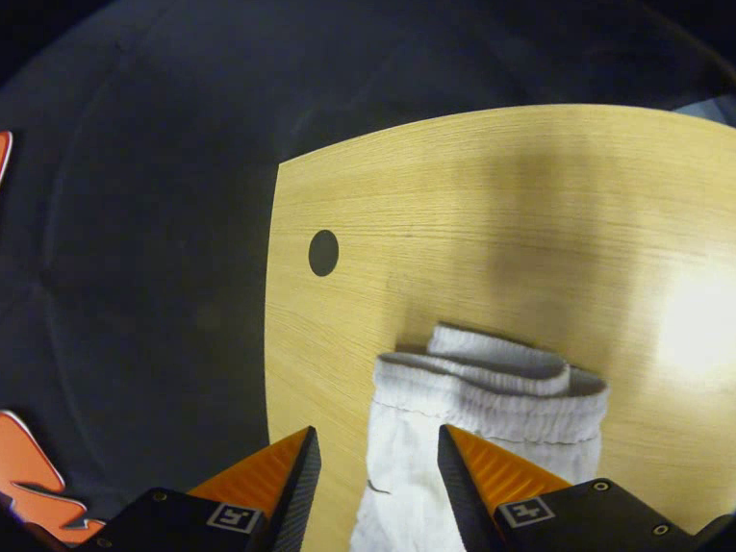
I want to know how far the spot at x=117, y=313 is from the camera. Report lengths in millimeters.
267 millimeters
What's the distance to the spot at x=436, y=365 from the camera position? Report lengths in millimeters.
204 millimeters
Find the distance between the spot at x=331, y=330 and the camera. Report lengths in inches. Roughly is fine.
12 inches
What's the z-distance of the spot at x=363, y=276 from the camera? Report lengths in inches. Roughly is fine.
11 inches
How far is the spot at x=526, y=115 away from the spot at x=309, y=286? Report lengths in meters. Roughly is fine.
0.29 meters
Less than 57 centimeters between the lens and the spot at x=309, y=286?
Yes
